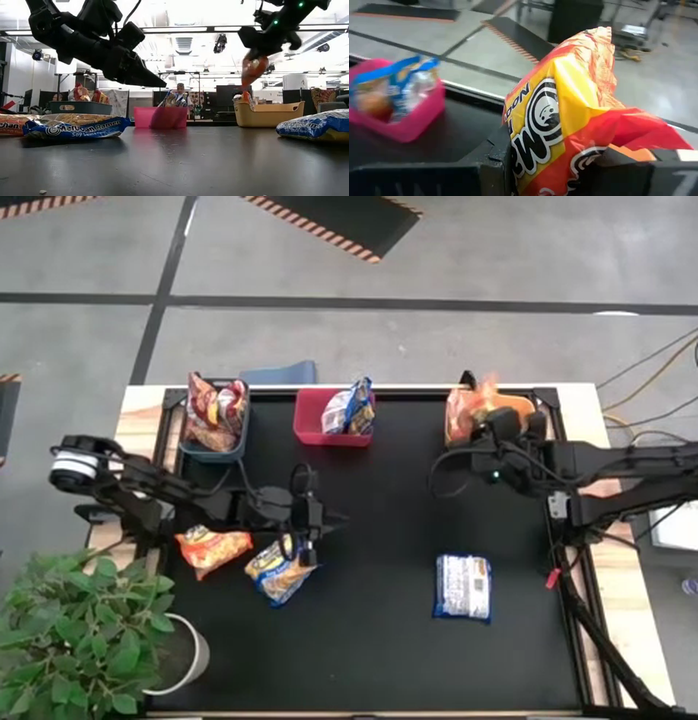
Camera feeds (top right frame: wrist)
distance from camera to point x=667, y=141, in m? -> approximately 0.064 m
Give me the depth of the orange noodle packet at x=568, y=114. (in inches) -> approximately 2.6 in
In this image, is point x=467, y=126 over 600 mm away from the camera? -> no
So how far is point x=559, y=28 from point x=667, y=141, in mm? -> approximately 2457 mm
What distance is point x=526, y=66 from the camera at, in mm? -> approximately 2046 mm
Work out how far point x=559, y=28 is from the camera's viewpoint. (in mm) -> approximately 2311 mm
